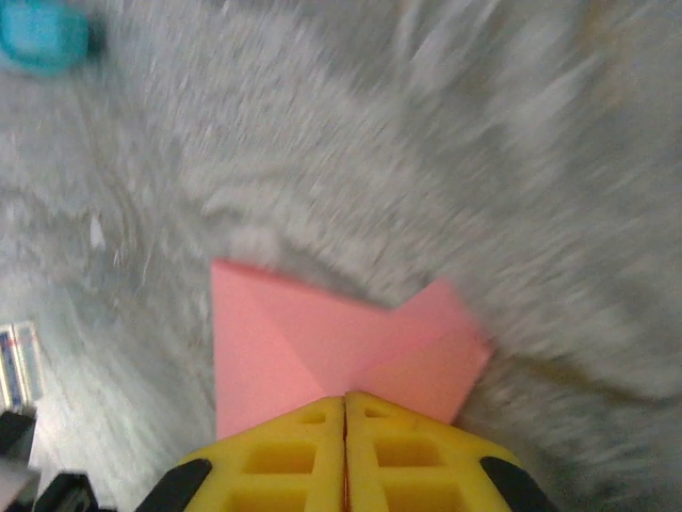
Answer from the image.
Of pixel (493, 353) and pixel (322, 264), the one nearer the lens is pixel (493, 353).
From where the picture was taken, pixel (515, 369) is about 6.9 cm away.
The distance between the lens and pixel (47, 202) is 26.6 cm.
